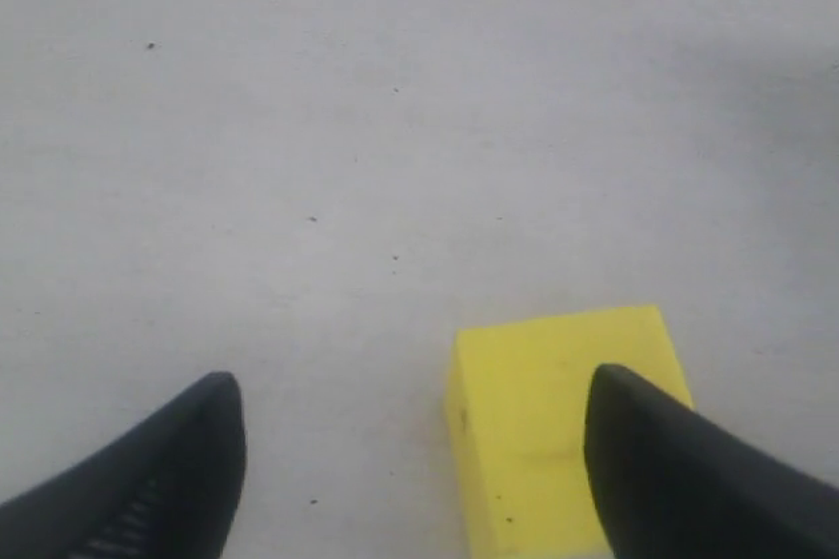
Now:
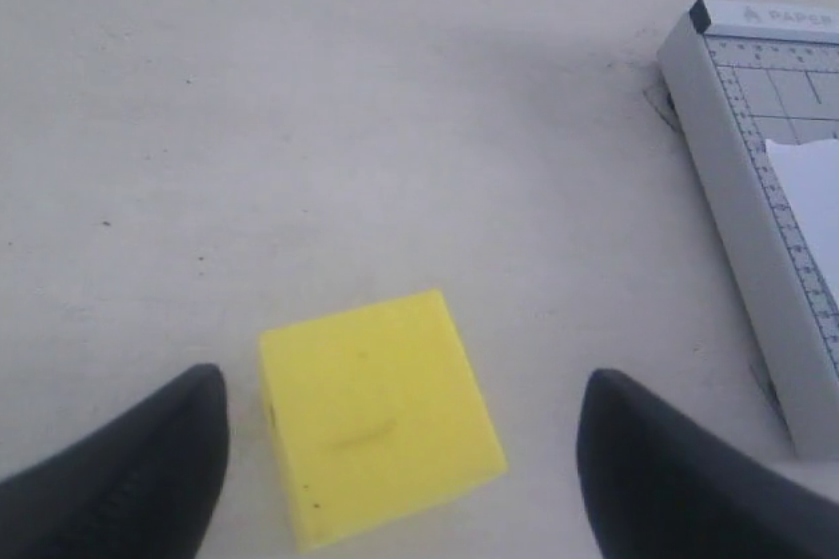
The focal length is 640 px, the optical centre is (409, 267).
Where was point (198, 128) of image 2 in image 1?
[401, 134]
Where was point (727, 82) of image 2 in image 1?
out of view
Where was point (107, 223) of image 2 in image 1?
[313, 219]
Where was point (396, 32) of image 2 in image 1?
[607, 43]
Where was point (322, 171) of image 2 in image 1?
[519, 180]
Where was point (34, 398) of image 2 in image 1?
[238, 373]
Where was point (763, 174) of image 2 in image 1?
out of view
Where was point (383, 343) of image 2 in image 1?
[588, 356]
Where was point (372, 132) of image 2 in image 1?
[575, 143]
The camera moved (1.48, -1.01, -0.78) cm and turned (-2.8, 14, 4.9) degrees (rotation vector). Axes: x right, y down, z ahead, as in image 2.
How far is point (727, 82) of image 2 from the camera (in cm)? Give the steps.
In image 1: out of view, so can't triangulate
Estimated depth ≈ 31.8 cm
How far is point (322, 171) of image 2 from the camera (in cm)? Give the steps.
In image 1: (519, 180)
Lens distortion: small
Corrected for the turn = (519, 180) rotated by (2.8, -14, -4.9) degrees = (353, 146)
Shift in x = 353 − 322 = 31 px
Pixels from centre = 353 − 409 = -56 px
Depth = (focal length × move right − pixels from centre × move ahead) ÷ shift = (640 × 1.48 − (-56) × (-0.78)) ÷ 31 = (947.2 − 43.68) ÷ 31 = 903.52 ÷ 31 = 29.1 cm
